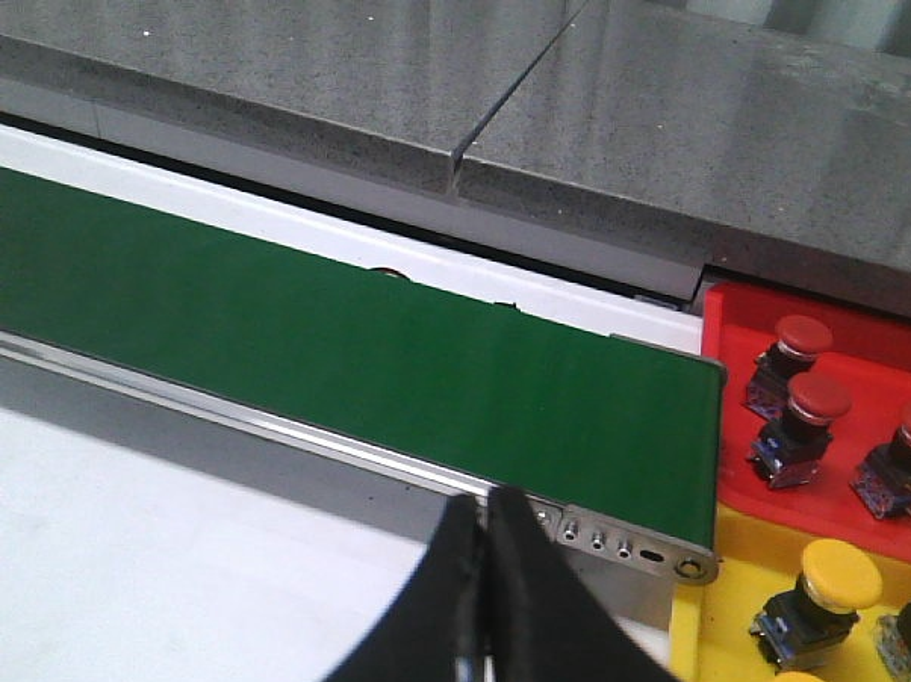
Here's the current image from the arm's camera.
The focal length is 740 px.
> If the gripper's fingertips can go 20 cm, is the yellow button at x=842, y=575 too far away to reach in a straight line? Answer yes or no.
Yes.
> Please state how far the yellow tray at x=718, y=658 has to travel left/right, up/down and forward/back, in directions relative to the camera, to get to the yellow button at x=842, y=575. Give it in centimetres.
Right by 4.6 cm, up by 5.8 cm, back by 4.3 cm.
